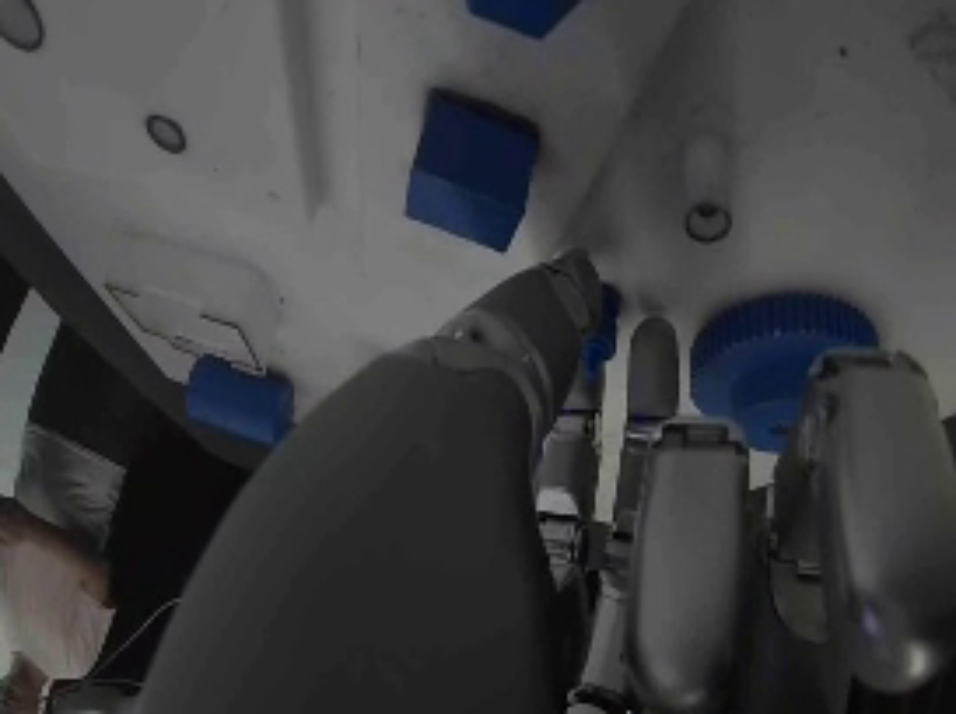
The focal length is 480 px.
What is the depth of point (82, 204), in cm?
15.0
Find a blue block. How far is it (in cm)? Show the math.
Pixel: (467, 180)
Edge pixels: (418, 154), (527, 190)
Size in the image = sqrt((527 - 418)**2 + (190 - 154)**2) = 115 px
Actual size ~ 2.0 cm
Depth = focal length * actual size / size in the image = 480 * 2.0 / 115 = 8.3 cm
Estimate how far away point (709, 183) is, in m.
0.079
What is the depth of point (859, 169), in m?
0.073
